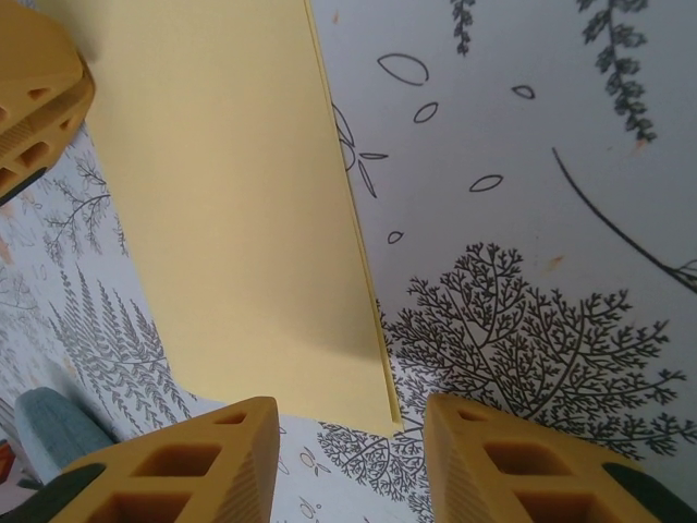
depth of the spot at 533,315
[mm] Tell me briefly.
The spot at 533,315 is at a depth of 74mm.

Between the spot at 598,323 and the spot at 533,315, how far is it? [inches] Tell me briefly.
The estimated distance from the spot at 598,323 to the spot at 533,315 is 0.4in.

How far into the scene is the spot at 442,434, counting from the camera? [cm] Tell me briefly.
The camera sees the spot at 442,434 at a depth of 7.9cm.

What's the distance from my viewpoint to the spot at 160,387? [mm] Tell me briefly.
From the viewpoint of this photo, the spot at 160,387 is 189mm away.

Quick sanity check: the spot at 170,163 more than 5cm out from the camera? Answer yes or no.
yes

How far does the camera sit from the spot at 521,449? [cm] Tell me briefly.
Along the camera's viewing axis, the spot at 521,449 is 7.2cm out.

